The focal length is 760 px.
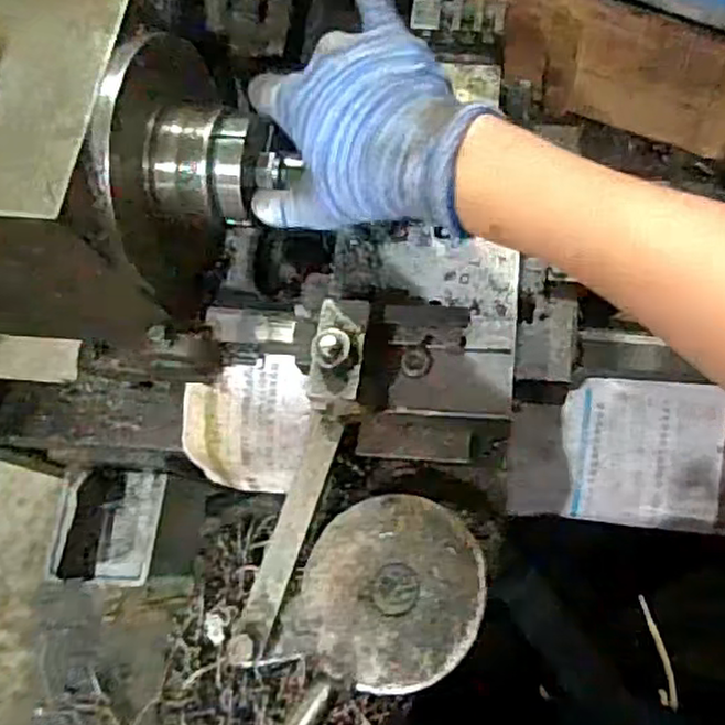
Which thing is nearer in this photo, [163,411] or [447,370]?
[447,370]

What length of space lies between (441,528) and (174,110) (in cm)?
28.1

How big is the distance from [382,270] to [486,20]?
0.220 metres

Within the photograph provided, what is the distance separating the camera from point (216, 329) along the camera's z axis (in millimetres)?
554

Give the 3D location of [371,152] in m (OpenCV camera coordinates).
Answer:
(0.005, -0.095, 0.338)

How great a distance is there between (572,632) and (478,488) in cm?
17.0

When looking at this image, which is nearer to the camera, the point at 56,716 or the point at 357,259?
the point at 357,259

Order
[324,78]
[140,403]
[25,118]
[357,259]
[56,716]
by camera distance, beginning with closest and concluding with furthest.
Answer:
[324,78] → [25,118] → [357,259] → [140,403] → [56,716]

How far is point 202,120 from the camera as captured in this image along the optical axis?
0.440 meters

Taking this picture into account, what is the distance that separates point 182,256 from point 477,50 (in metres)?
0.256

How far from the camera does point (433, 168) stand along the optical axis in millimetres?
321

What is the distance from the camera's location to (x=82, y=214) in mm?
417

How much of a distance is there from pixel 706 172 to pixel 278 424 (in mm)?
441

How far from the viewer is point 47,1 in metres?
0.426

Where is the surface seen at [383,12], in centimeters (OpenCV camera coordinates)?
(1.1, -17.6, 37.0)

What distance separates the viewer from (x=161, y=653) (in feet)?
4.297

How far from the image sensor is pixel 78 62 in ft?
1.379

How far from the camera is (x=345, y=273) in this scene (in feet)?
1.514

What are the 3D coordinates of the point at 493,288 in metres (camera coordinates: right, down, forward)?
(0.078, -0.045, 0.441)

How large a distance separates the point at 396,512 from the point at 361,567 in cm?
3.4

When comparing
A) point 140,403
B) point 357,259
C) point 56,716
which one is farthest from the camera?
point 56,716

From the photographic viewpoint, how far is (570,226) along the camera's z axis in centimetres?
30.0
